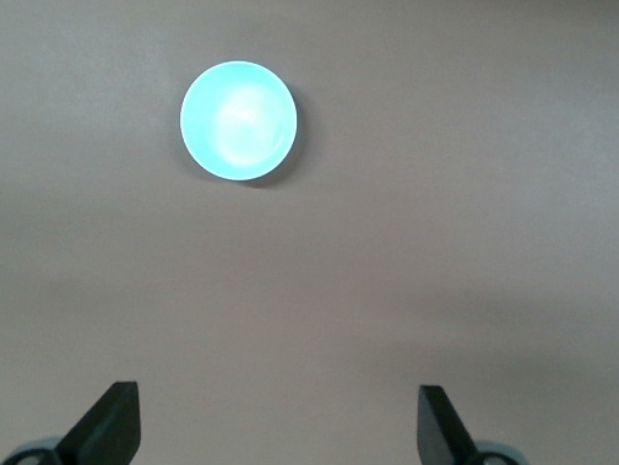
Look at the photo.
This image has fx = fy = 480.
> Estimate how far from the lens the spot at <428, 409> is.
Roughly 0.133 m from the viewpoint.
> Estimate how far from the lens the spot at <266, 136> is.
Roughly 0.510 m from the viewpoint.
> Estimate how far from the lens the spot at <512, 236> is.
Roughly 0.527 m from the viewpoint.
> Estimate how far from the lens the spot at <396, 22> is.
Roughly 0.504 m from the viewpoint.
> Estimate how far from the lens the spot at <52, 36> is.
Roughly 0.522 m from the viewpoint.
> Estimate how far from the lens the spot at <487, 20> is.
Roughly 0.499 m from the viewpoint.
